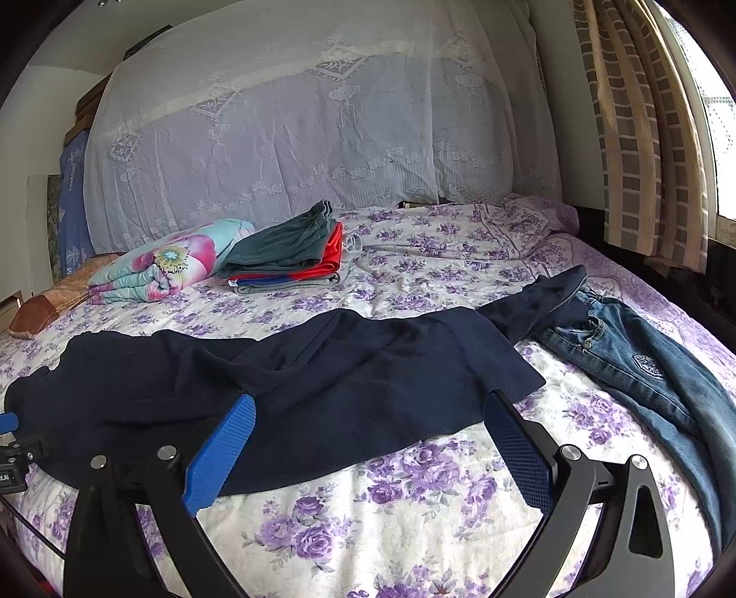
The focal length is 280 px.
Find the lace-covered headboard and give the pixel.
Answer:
[299, 129]

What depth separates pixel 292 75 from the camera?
637 millimetres

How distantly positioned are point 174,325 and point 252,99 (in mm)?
766

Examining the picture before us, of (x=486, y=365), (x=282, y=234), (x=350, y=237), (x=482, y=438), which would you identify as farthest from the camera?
(x=350, y=237)

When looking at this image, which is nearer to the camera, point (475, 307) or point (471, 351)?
point (471, 351)

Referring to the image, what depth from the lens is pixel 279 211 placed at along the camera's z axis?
2.707 ft

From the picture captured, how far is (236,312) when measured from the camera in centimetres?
43.0

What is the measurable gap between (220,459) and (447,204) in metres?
0.78

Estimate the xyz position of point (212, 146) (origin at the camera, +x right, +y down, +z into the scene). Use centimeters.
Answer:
(-52.5, -55.8, 71.4)

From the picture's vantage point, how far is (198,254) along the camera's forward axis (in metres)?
0.57

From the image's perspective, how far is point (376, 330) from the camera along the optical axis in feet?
0.88

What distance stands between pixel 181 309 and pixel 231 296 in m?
0.11

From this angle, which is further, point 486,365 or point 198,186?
point 198,186

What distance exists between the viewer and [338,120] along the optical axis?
0.69 metres

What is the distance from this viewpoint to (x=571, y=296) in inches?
10.49

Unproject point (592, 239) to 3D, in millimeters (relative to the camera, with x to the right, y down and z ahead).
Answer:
(558, -187, 533)

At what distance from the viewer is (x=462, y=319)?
28.3cm

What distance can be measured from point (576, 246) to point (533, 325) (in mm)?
457
